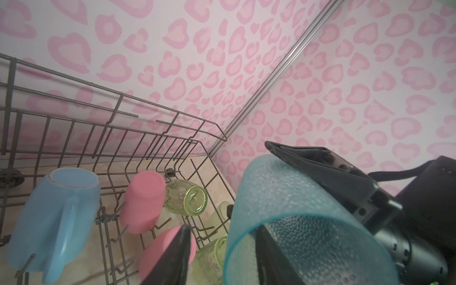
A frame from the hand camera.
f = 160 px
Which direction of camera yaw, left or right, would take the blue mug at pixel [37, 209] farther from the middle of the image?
right

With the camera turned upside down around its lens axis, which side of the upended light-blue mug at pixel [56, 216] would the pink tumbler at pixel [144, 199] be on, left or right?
left

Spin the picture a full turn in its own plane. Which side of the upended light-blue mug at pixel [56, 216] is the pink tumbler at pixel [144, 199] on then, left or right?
right

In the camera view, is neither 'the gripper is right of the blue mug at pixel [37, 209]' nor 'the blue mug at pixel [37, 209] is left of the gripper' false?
yes

